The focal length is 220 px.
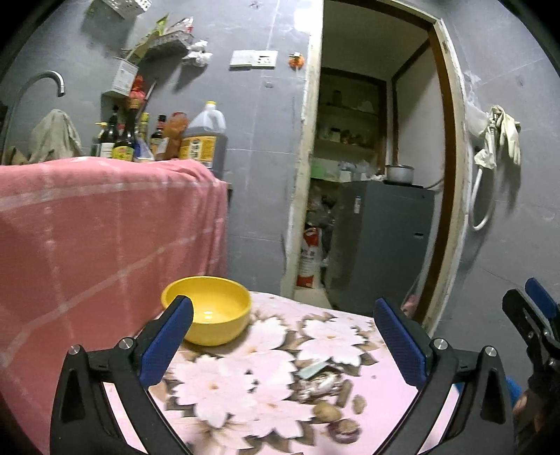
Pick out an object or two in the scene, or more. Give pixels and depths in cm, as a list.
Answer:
- trash (327, 385): 21.0 cm
- yellow bowl (207, 315): 33.9 cm

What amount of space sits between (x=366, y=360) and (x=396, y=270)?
3.316ft

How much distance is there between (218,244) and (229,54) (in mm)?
733

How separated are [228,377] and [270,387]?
0.054 m

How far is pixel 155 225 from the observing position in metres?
0.285

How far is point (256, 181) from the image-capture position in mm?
695

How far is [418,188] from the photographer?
3.391 ft

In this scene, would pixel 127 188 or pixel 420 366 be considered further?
pixel 127 188

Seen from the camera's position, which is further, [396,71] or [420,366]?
[396,71]

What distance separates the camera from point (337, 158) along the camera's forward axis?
192.6 centimetres

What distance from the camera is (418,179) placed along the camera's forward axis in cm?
127.4

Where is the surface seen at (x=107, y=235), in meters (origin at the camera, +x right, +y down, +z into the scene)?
(-0.194, -0.001, 0.183)

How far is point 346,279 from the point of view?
119.9cm

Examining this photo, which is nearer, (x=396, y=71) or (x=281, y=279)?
(x=281, y=279)

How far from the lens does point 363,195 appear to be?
1.058 meters

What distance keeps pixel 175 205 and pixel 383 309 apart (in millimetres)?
345

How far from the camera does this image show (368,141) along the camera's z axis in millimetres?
1817

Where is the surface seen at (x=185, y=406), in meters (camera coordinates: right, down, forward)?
(-0.103, 0.182, 0.159)
